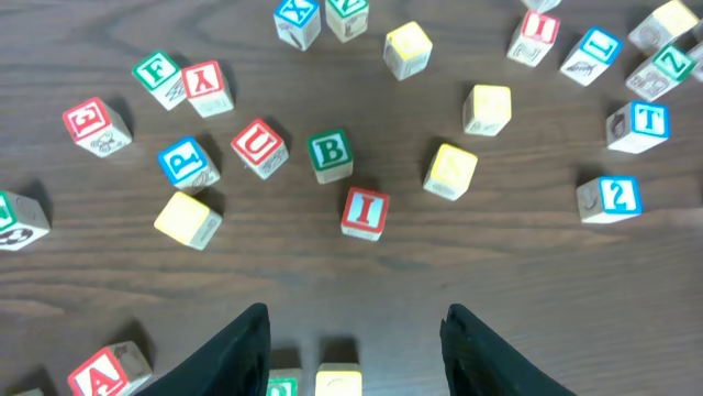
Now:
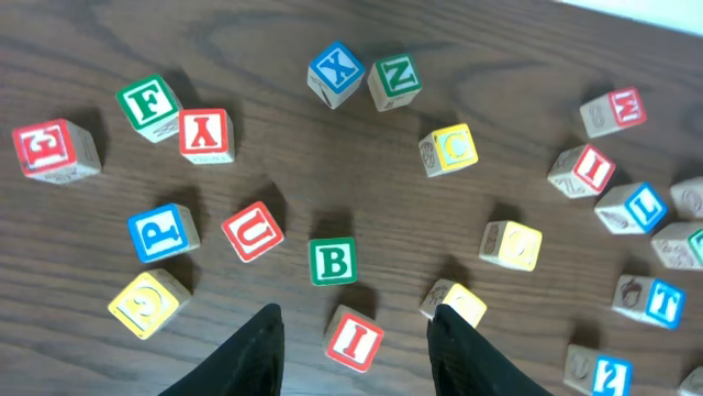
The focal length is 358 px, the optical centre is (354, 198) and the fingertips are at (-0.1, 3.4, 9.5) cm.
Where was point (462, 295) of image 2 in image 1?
[452, 154]
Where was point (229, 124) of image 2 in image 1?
[222, 74]
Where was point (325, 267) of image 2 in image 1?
[324, 156]
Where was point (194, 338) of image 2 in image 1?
[231, 253]
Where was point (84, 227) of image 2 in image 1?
[127, 184]
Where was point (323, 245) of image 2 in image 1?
[318, 139]
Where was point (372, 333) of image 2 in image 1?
[379, 200]
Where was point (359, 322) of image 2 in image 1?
[365, 193]
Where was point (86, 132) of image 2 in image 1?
[116, 113]
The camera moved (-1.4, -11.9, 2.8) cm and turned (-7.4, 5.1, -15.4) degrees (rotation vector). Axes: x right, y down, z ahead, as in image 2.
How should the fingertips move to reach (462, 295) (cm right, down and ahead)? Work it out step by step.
Match in image 1: (452, 154)
Lens distortion: small
With the camera's turn undone = (452, 154) rotated by (7.4, -5.1, 15.4) degrees = (435, 132)
Disparity in y = 132 − 295 = -163 px
Pixels from centre = 132 − 198 = -66 px
Depth = (focal length × move down − pixels from centre × move ahead) / disparity = (358 × (-11.9) − (-66) × 2.8) / (-163) = (-4260.2 − (-184.8)) / (-163) = -4075.4 / (-163) = 25.0 cm
Right of the camera = (x − centre x) × depth / focal length = (462 − 354) × 25.0 / 358 = 7.5 cm
Down from the camera = (y − centre y) × depth / focal length = (295 − 198) × 25.0 / 358 = 6.8 cm
Offset = (right, down, depth) − fingertips = (7.5, 6.8, 25.0) − (-0.1, 3.4, 9.5) = (7.6, 3.4, 15.5) cm
Between the fingers? no
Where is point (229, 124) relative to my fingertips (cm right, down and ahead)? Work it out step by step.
Match in image 1: (222, 74)
Lens distortion: small
With the camera's turn undone = (222, 74) rotated by (7.4, -5.1, 15.4) degrees = (224, -25)
Disparity in y = -25 − 124 = -149 px
Pixels from centre = -25 − 198 = -223 px
Depth = (focal length × move down − pixels from centre × move ahead) / disparity = (358 × (-11.9) − (-223) × 2.8) / (-149) = (-4260.2 − (-624.4)) / (-149) = -3635.8 / (-149) = 24.4 cm
Right of the camera = (x − centre x) × depth / focal length = (229 − 354) × 24.4 / 358 = -8.5 cm
Down from the camera = (y − centre y) × depth / focal length = (124 − 198) × 24.4 / 358 = -5.0 cm
Offset = (right, down, depth) − fingertips = (-8.5, -5.0, 24.4) − (-0.1, 3.4, 9.5) = (-8.4, -8.4, 14.9) cm
Between the fingers? no
